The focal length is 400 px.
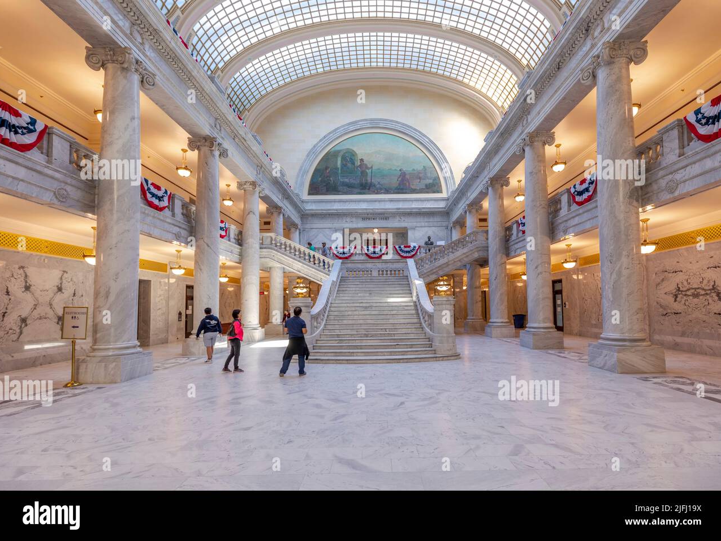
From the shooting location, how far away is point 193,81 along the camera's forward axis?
12.7m

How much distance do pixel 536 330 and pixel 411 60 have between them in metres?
23.0

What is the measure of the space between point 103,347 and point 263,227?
2198 cm

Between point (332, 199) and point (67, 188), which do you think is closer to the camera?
point (67, 188)

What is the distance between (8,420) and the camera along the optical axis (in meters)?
5.66

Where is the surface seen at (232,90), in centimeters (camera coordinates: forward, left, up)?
(2495, 801, 1130)

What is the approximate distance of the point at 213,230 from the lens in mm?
14349

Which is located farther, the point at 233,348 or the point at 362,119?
the point at 362,119

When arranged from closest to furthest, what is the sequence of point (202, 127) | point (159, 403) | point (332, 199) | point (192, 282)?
point (159, 403)
point (202, 127)
point (192, 282)
point (332, 199)

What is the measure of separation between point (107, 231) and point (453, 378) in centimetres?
846

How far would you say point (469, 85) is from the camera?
2822 centimetres

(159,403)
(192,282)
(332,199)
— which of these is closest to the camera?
(159,403)

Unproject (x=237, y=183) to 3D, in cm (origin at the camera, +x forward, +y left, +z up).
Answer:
(1949, 604, 425)

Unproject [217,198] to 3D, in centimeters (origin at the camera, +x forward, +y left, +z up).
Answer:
(1477, 529, 268)

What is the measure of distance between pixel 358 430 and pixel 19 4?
37.8 feet

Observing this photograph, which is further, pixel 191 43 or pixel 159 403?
pixel 191 43

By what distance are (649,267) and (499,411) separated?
11951 millimetres

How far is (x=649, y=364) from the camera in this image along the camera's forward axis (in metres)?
8.68

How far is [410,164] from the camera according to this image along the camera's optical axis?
30439 mm

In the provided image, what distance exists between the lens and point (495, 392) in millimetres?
7073

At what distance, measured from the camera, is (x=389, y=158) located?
100 feet
